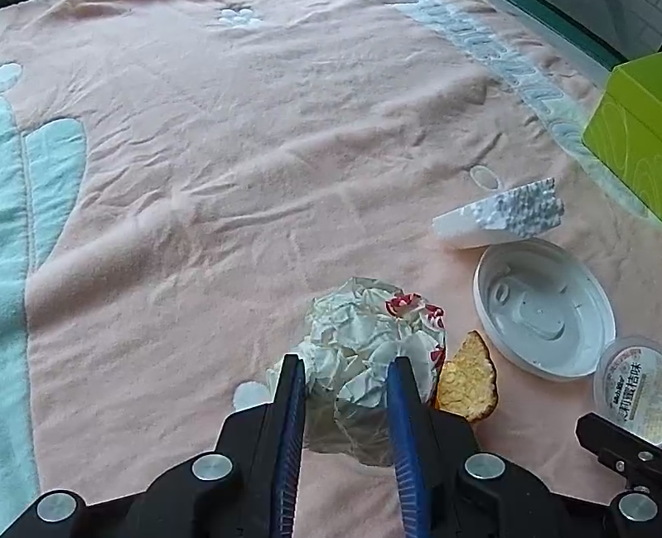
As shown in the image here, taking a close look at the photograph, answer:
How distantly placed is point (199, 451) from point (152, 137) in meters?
0.203

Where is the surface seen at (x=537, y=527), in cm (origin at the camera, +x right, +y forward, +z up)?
(3.0, 6.3, -3.8)

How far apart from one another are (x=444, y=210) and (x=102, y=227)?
0.688ft

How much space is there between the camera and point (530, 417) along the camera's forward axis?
0.243m

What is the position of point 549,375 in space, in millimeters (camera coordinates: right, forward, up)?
(114, 246, -57)

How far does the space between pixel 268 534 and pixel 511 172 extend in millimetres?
349

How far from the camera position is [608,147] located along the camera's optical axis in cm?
39.6

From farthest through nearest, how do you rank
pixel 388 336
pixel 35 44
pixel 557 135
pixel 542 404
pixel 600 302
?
pixel 557 135 > pixel 35 44 > pixel 600 302 > pixel 542 404 > pixel 388 336

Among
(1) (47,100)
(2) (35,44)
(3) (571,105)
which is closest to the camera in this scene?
(1) (47,100)

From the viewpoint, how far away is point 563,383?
0.851 feet

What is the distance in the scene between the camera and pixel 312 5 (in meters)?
0.472

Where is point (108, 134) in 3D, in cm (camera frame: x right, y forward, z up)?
(-14.6, 30.4, 8.6)

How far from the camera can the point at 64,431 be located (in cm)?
19.4

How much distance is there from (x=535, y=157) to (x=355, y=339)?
1.023 ft

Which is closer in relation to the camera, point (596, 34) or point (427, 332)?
point (427, 332)

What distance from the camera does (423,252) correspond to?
29.8 centimetres

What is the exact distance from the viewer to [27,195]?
0.863ft

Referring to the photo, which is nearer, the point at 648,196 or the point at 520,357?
the point at 520,357

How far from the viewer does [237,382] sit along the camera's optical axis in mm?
228

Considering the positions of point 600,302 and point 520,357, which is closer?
point 520,357

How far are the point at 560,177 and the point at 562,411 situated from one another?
0.666 feet

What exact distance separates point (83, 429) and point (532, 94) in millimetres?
470

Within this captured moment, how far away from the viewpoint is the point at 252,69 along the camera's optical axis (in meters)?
0.379
